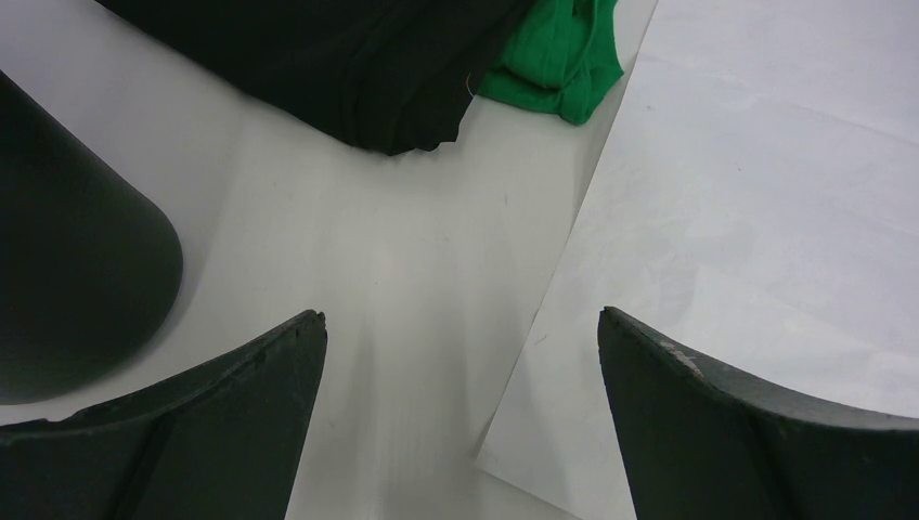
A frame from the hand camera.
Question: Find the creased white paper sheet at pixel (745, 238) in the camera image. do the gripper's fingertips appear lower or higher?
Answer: lower

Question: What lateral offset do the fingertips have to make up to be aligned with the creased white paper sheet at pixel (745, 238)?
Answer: 13.7 cm to the right

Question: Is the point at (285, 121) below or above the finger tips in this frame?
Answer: above

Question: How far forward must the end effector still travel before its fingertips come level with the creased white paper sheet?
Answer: 7.0 cm

